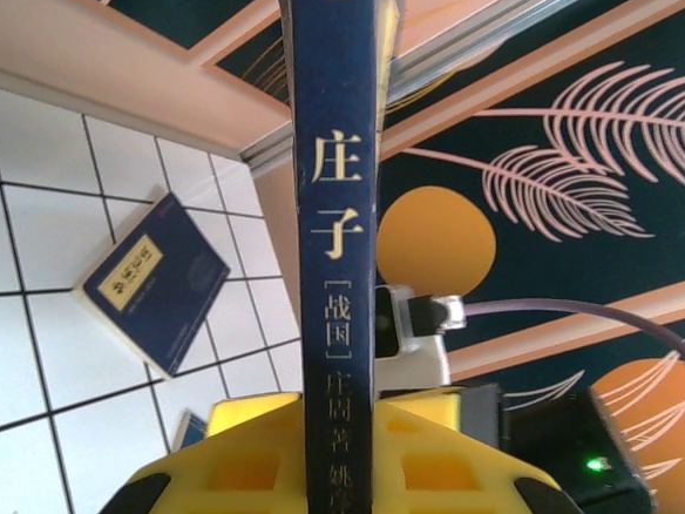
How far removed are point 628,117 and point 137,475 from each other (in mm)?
683

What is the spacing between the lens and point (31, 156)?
42.4 cm

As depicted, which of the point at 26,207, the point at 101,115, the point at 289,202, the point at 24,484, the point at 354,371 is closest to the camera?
the point at 354,371

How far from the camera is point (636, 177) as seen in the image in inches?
22.91

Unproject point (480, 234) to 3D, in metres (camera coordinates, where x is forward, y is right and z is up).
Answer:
(0.669, 0.198, 0.033)

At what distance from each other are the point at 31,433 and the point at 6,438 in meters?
0.017

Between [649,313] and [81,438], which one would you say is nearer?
[81,438]

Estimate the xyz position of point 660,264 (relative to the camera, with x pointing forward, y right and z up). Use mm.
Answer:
(571, 392, -10)

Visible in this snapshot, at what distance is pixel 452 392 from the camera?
7.03 inches

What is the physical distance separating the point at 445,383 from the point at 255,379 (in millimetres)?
376

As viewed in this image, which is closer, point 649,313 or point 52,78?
point 52,78

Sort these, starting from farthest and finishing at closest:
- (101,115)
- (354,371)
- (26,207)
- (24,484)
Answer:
(101,115) → (26,207) → (24,484) → (354,371)

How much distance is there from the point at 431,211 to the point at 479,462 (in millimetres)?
647

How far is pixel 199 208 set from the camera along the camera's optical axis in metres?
0.614

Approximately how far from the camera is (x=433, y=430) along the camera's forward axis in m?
0.078

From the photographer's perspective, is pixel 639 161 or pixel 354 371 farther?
pixel 639 161

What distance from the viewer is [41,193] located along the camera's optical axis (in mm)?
420

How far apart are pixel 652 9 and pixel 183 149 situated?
62.4 centimetres

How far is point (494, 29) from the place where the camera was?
0.641 m

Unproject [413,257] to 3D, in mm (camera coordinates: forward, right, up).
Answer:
(710, 108, -1)

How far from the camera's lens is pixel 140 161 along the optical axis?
0.546 m

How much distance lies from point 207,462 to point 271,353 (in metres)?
0.581

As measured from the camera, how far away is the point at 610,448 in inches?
9.66
